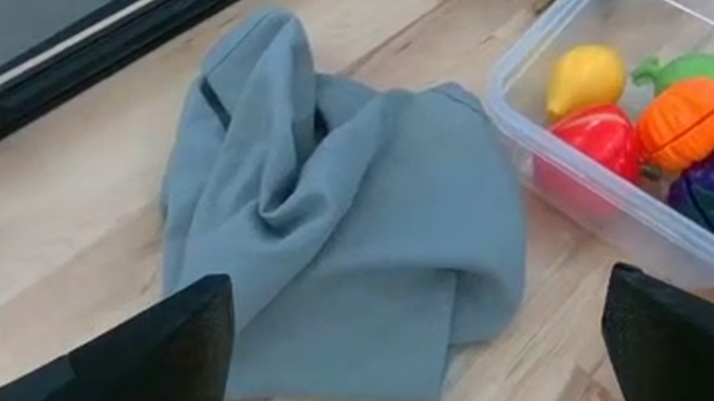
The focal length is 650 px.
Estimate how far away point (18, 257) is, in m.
0.341
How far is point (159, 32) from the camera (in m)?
0.420
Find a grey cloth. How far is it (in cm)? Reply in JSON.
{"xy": [330, 221], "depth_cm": 28.4}
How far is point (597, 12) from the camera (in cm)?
40.4
